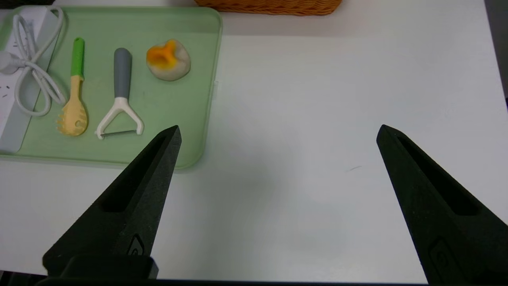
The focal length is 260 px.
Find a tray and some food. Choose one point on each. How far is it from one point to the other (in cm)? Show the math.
Tray: pixel (170, 103), depth ≈ 37.7 cm
Food: pixel (168, 58), depth ≈ 35.2 cm
Difference in the image plane ≈ 5.8 cm
Depth difference = 37.7 − 35.2 = 2.5 cm
Total distance = √(difference in the image plane² + depth difference²) = √(5.8² + 2.5²) = 6.3 cm
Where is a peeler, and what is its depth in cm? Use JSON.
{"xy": [120, 106], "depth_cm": 36.7}
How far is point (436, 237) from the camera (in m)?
0.077
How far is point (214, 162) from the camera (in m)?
0.347
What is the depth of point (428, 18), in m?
0.390
